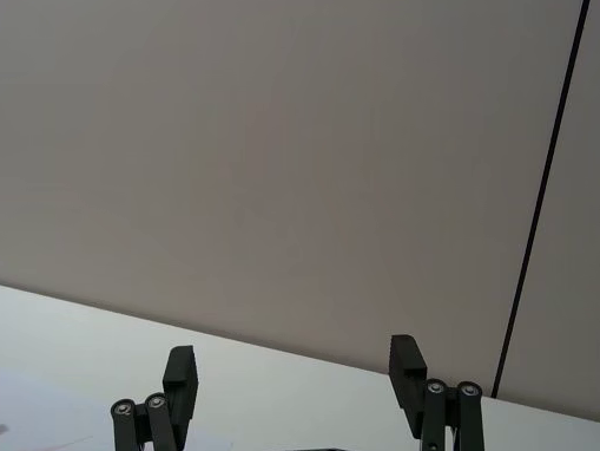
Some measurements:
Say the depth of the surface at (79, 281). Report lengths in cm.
approx. 52.9 cm

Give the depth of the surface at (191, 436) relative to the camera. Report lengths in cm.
approx. 36.4 cm

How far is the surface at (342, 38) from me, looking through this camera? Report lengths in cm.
approx. 35.7 cm

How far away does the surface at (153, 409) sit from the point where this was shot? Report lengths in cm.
approx. 13.5 cm

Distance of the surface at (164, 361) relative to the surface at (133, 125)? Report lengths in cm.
approx. 23.1 cm

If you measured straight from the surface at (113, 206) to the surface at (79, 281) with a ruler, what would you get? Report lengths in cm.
approx. 11.8 cm

